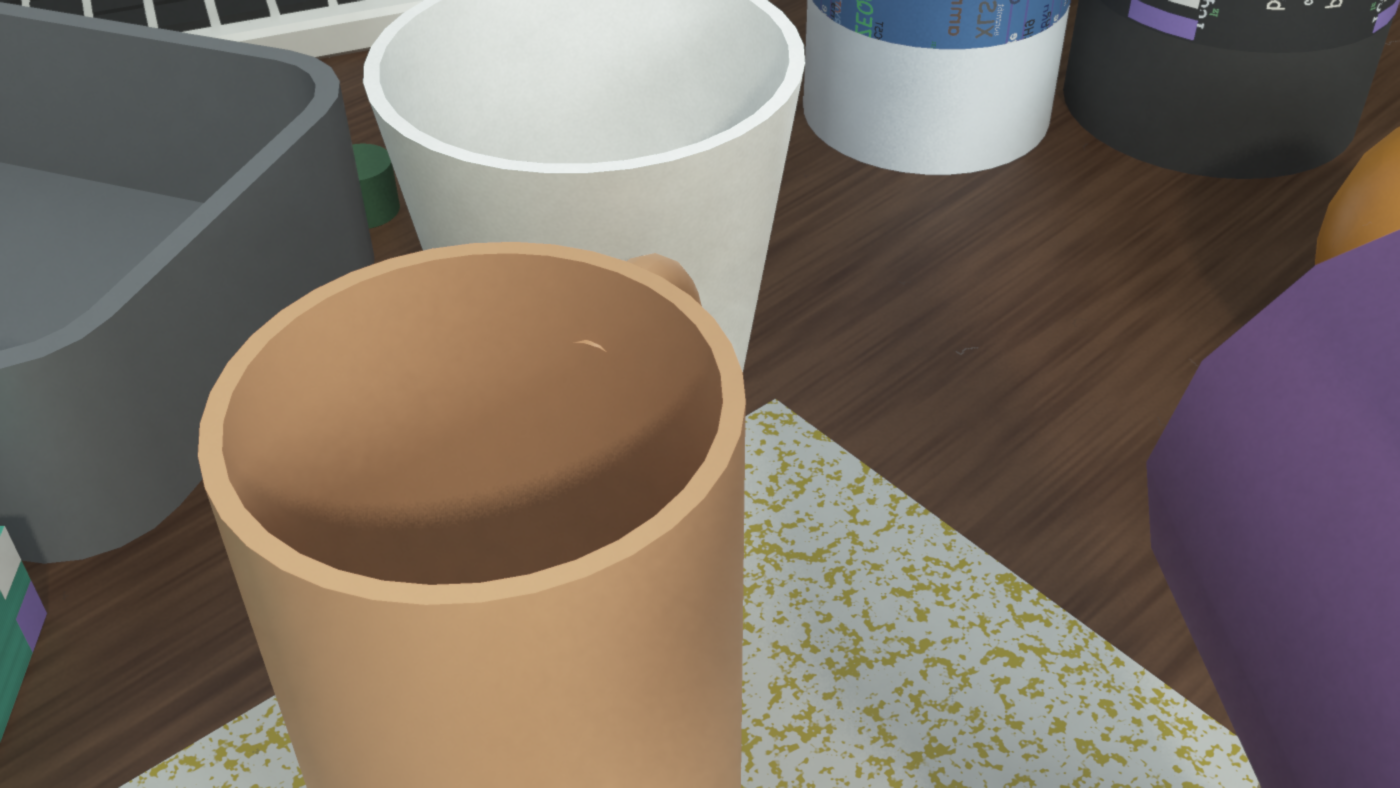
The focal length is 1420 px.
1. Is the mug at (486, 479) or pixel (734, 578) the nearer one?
pixel (734, 578)
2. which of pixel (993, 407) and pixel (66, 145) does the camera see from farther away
pixel (66, 145)
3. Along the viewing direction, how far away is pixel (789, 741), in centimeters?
26.8 cm
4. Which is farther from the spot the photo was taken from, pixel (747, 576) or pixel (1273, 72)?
pixel (1273, 72)
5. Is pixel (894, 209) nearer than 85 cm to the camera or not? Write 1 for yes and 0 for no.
1
